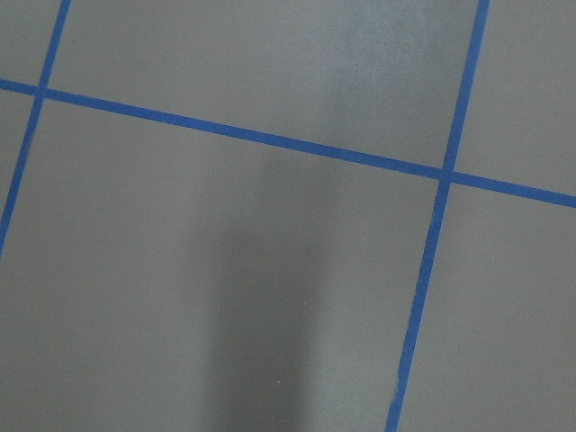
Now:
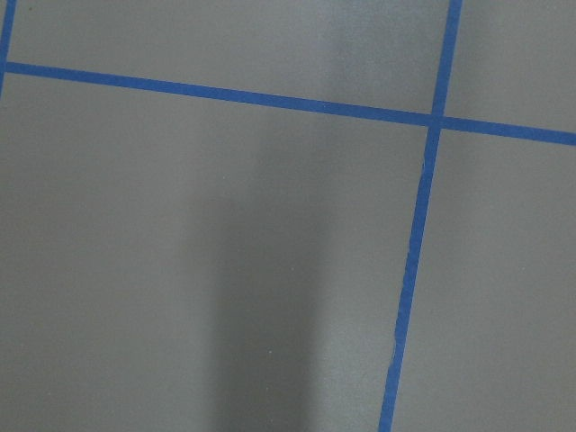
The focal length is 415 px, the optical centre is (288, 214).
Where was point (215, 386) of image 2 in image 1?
[222, 412]
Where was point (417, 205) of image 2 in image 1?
[425, 252]
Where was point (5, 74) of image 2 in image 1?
[45, 100]
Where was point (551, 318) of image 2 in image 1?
[544, 366]
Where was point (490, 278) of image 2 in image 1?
[489, 325]
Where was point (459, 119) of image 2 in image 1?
[468, 175]
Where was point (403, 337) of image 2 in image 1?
[405, 376]
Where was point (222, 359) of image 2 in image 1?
[231, 386]
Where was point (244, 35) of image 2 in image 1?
[273, 83]
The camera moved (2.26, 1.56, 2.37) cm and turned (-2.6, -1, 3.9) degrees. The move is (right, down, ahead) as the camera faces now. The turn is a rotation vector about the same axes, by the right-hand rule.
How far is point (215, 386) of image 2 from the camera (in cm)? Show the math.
Match in image 1: (222, 412)
Lens distortion: small
With the camera's turn undone = (222, 412) rotated by (2.6, 1, -3.9) degrees = (243, 393)
Parallax in x = 243 - 215 = 28 px
Pixels from centre = 243 - 288 = -45 px
Depth = (focal length · move right - pixels from centre · move ahead) / parallax = (415 · 2.26 - (-45) · 2.37) / 28 = (937.9 - (-106.65)) / 28 = 1044.55 / 28 = 37.3 cm
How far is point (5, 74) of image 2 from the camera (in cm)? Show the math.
Match in image 1: (45, 100)
Lens distortion: small
With the camera's turn undone = (45, 100) rotated by (2.6, 1, -3.9) degrees = (44, 97)
Parallax in x = 44 - 5 = 39 px
Pixels from centre = 44 - 288 = -244 px
Depth = (focal length · move right - pixels from centre · move ahead) / parallax = (415 · 2.26 - (-244) · 2.37) / 39 = (937.9 - (-578.28)) / 39 = 1516.18 / 39 = 38.9 cm
